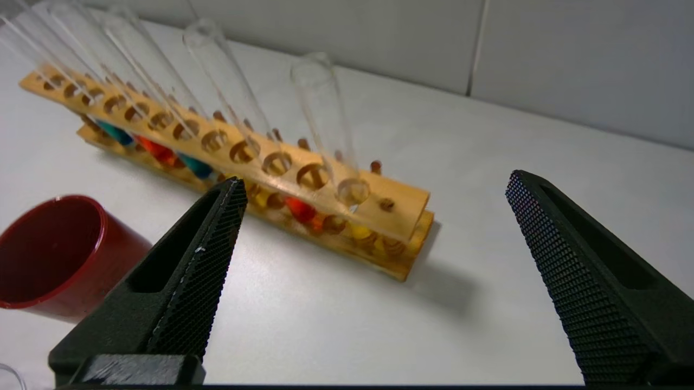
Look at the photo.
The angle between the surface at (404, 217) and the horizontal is 4°.
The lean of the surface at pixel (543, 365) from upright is 90°.
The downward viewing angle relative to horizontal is 56°.
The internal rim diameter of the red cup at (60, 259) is 7.4 cm.
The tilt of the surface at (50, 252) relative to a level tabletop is 83°.
